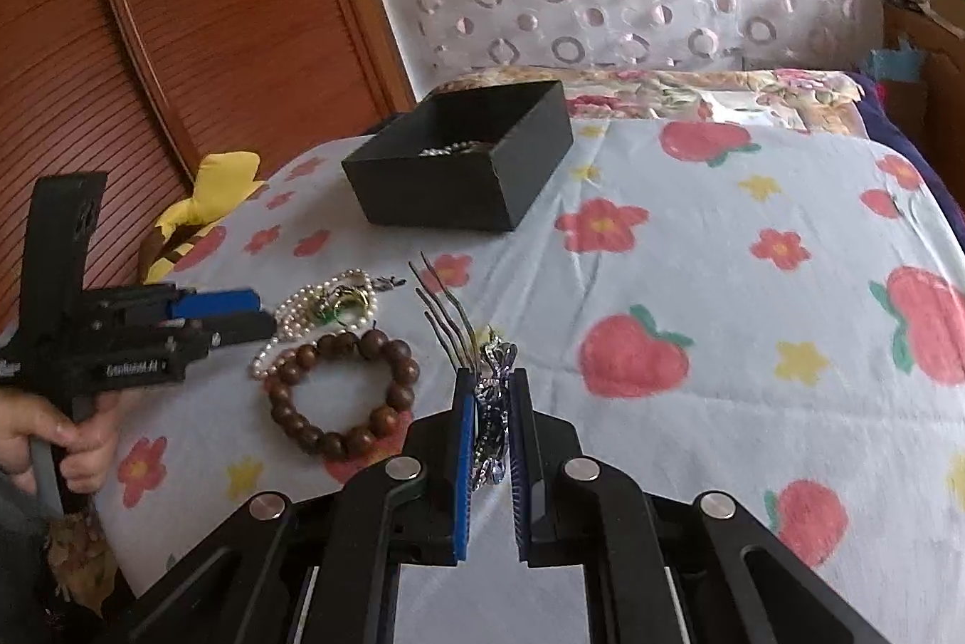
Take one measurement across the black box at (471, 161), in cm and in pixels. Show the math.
True span ≈ 16.4 cm
Opposite edges: (347, 177), (567, 150)
Apparent span = √((567 − 347)² + (177 − 150)²) = 222 px
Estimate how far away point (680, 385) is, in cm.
16.4
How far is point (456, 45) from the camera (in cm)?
206.8
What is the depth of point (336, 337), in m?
0.224
